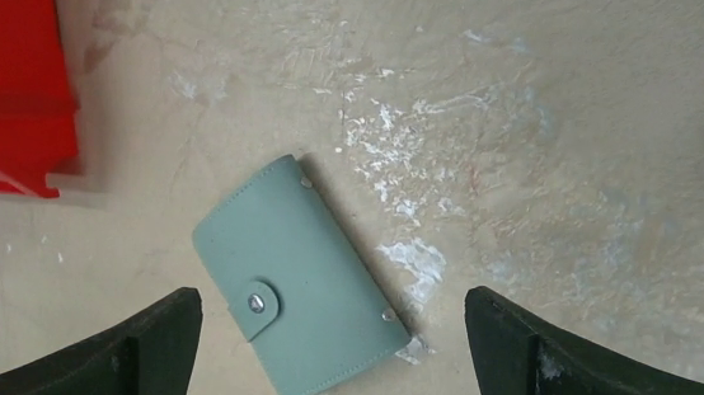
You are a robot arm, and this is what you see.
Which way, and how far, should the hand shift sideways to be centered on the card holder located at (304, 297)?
left: 0.014 m
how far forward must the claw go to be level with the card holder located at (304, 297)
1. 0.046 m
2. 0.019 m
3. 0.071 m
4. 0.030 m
1.
